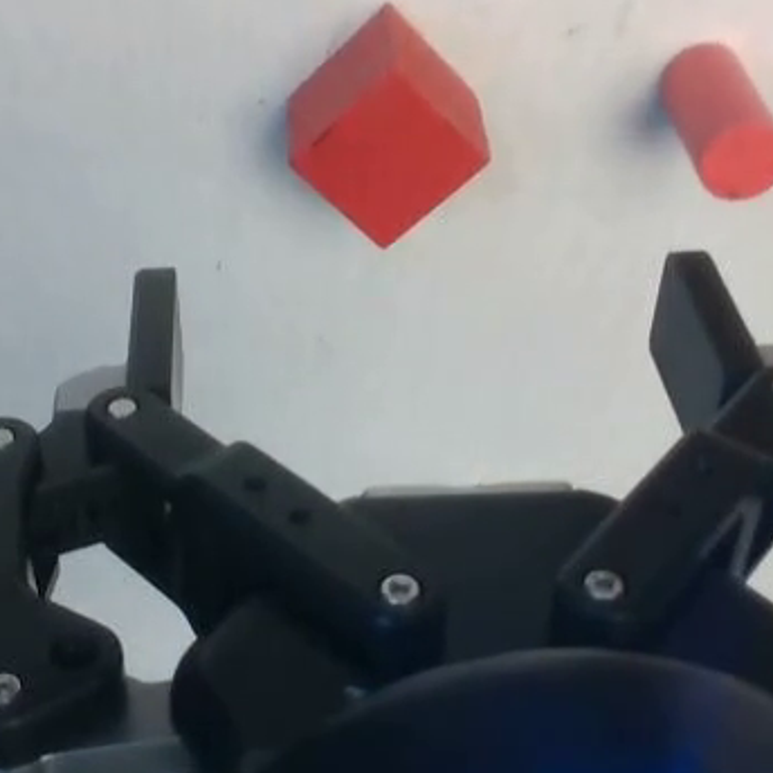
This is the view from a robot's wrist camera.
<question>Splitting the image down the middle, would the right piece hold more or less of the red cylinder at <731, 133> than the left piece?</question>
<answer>more</answer>
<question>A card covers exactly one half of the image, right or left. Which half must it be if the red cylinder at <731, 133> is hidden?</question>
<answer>right</answer>
